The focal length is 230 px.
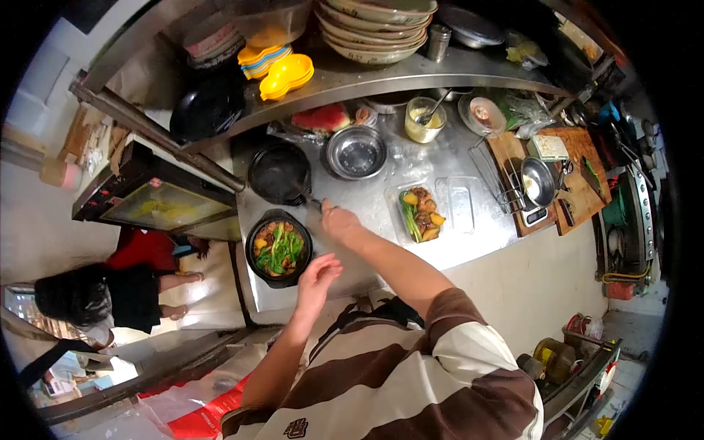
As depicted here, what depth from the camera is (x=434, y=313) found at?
0.275 m

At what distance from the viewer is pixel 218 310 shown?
1400mm

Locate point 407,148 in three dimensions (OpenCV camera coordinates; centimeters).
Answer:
(22.6, -24.3, 61.2)

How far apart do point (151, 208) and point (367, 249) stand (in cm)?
60.4

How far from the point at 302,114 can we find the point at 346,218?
0.368 metres

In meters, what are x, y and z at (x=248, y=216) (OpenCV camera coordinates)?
(-0.255, -0.045, 0.659)

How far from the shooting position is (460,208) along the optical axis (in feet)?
1.859

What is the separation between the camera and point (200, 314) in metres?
1.419

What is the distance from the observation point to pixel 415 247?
55.4cm

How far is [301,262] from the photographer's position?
56.4cm

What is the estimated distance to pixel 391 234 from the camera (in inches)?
23.09

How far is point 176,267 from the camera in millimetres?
1519

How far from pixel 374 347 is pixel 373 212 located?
0.358 meters

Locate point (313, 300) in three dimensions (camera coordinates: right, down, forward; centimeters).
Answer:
(-3.4, 13.0, 40.4)

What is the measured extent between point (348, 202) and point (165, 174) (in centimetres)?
48.3

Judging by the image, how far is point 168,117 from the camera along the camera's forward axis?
13.13 inches

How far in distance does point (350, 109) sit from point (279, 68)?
0.375m
